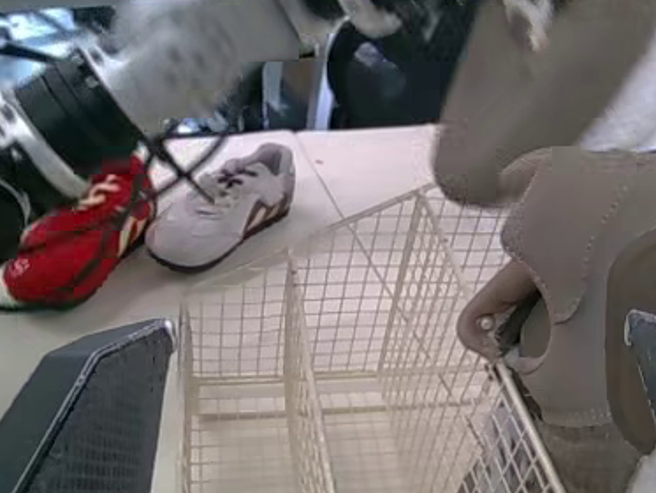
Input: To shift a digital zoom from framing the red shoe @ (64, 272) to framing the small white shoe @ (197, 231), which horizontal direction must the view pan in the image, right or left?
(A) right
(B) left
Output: A
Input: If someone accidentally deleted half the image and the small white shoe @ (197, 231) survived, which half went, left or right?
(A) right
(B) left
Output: A
